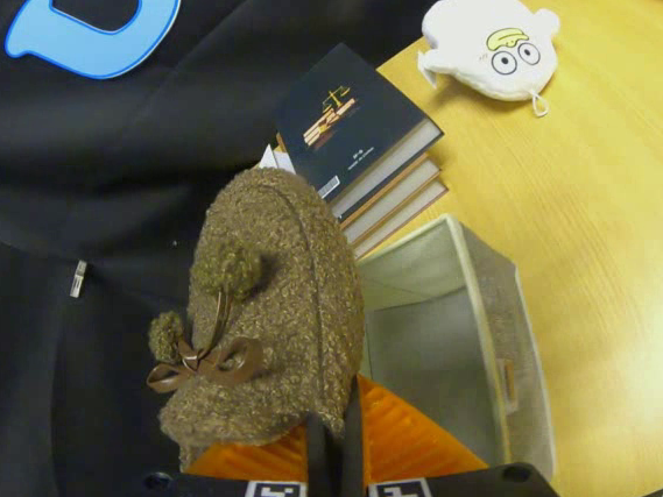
camera distance difference the surface at x=84, y=418 vs the surface at x=108, y=33 (centimeters) ... 16.0
the surface at x=91, y=160 depth from viewpoint (centimeters) ... 70.9
est. distance the surface at x=528, y=14 to the surface at x=91, y=160 (centimeters) ... 86.9
the surface at x=528, y=14 distance from lens (centimeters) ... 33.7
